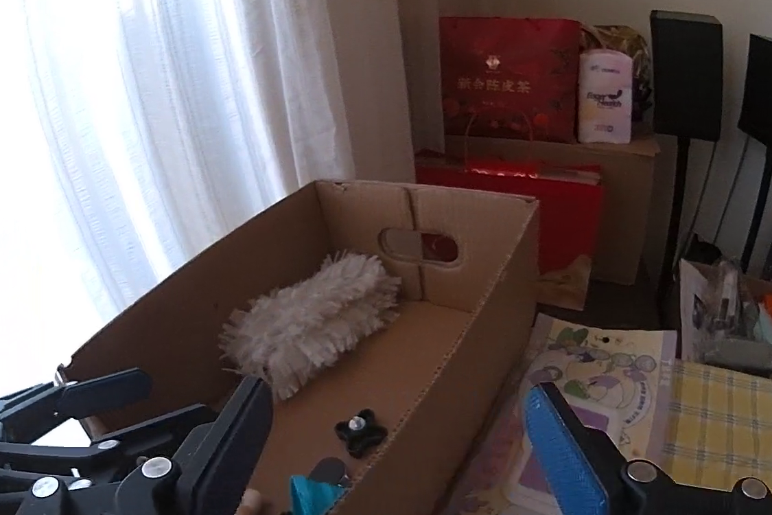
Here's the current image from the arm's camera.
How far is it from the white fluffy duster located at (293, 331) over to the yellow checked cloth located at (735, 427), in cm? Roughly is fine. 41cm
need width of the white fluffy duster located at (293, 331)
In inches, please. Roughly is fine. 3in
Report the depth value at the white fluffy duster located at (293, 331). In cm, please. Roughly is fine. 37cm
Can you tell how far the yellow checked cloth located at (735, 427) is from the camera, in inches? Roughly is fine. 10in
